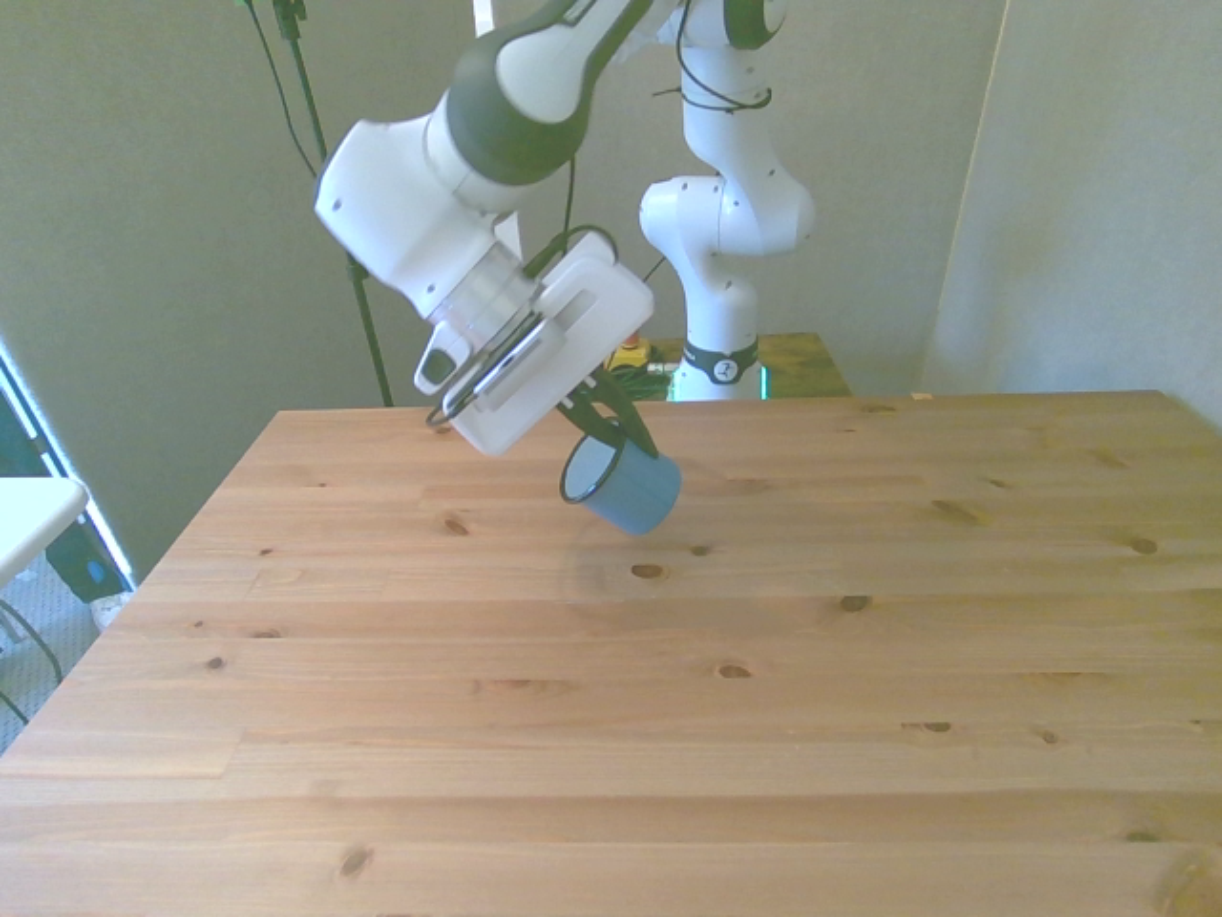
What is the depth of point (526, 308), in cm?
58.7
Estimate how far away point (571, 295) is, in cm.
58.1
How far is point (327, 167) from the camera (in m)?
0.525
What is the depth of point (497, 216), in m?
0.602
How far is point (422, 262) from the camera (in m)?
0.547
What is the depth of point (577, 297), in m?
0.582
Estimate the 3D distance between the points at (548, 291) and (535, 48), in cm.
16.6
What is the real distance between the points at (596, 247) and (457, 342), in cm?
13.1
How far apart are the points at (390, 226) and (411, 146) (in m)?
0.079
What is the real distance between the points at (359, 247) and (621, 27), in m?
0.262
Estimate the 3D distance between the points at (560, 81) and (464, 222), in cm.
12.3
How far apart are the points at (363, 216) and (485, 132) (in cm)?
10.8
